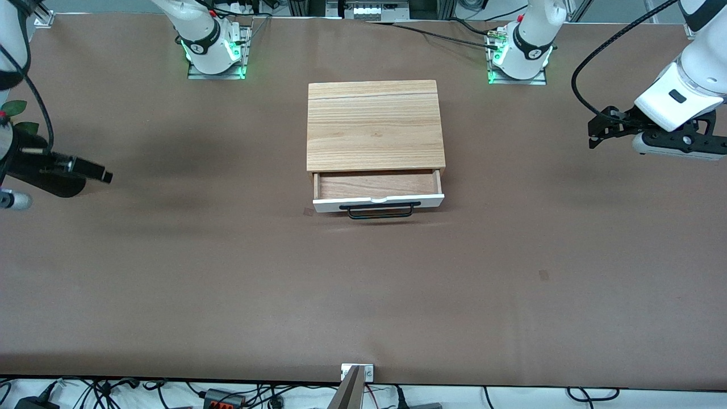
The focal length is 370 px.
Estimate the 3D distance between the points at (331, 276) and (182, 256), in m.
0.436
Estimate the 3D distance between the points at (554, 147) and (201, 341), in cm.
118.5
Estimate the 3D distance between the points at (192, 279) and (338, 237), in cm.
42.6
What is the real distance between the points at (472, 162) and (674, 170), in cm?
62.6
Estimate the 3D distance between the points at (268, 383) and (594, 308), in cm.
90.2
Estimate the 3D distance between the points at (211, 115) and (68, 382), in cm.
84.4
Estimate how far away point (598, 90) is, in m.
1.242
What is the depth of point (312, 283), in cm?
104.4
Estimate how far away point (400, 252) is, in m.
1.070
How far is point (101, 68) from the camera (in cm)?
127.8
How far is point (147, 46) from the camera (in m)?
1.309
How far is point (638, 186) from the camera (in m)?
1.135
